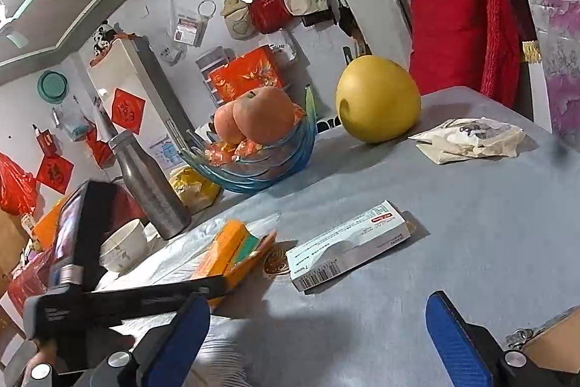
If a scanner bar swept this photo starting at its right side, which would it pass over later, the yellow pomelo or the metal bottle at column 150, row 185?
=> the metal bottle
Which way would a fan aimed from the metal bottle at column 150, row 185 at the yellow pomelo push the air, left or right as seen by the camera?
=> right
